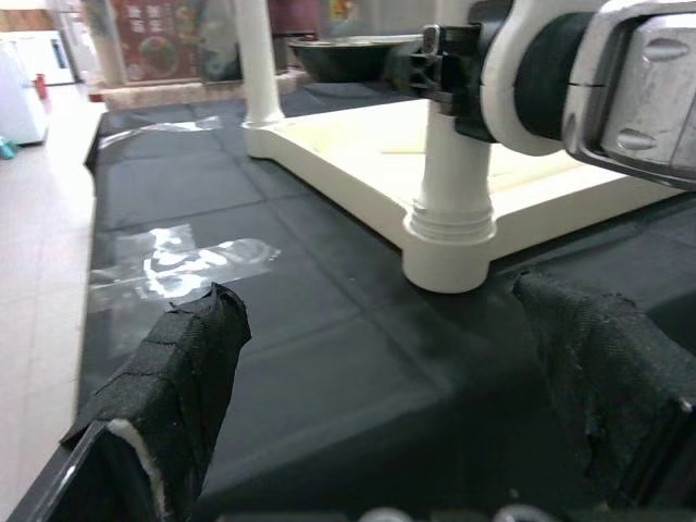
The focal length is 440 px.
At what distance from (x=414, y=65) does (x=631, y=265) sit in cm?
19.1

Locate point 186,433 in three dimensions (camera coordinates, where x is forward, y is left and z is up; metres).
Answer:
(0.072, 0.027, -0.028)

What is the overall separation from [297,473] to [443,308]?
120 millimetres

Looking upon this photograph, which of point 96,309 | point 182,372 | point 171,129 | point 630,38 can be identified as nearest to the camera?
point 182,372

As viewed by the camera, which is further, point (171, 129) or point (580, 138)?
point (171, 129)

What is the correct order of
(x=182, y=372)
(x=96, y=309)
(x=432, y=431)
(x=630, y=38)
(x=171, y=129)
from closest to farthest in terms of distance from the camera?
(x=182, y=372), (x=630, y=38), (x=432, y=431), (x=96, y=309), (x=171, y=129)

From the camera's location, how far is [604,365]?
73mm

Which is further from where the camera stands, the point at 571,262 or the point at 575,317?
the point at 571,262

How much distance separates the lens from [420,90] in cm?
20.5

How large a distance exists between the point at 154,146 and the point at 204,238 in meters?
0.302

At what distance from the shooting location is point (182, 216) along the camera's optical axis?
14.21 inches

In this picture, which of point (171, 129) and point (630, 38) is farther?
point (171, 129)

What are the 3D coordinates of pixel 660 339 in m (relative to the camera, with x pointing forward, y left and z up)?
(0.070, -0.049, -0.012)

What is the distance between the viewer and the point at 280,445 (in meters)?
0.172

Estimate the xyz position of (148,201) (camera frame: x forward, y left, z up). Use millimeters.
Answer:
(392, 179, 54)

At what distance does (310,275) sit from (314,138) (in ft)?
0.823

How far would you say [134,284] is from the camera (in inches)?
10.84

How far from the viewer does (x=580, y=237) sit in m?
0.311

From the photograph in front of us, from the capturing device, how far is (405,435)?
0.178 metres

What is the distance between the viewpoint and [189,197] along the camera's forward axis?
0.399 m

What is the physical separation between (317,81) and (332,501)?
3.290ft

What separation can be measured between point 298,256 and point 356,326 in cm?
8.6

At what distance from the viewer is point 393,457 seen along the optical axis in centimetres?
17.5
